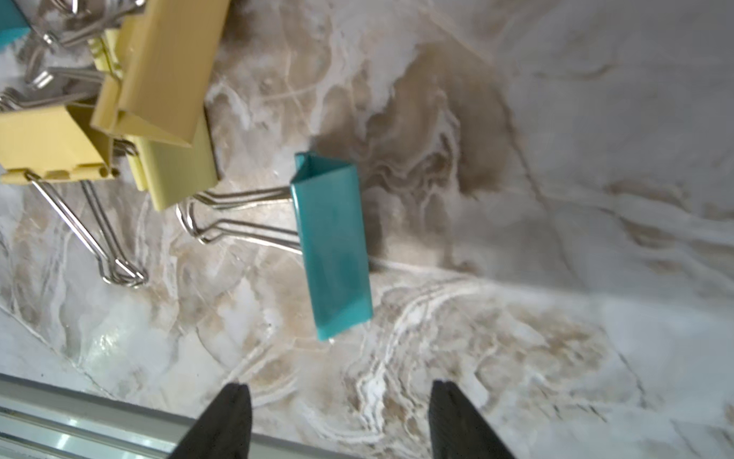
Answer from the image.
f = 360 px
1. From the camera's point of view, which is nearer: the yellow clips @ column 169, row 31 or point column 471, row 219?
the yellow clips @ column 169, row 31
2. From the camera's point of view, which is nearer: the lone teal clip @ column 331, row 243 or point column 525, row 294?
the lone teal clip @ column 331, row 243
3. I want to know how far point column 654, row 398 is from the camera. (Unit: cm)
about 13.4 cm
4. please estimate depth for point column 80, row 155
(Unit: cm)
about 12.2 cm
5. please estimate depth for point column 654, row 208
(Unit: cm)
about 10.6 cm
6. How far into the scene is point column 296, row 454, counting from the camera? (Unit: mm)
about 197 mm
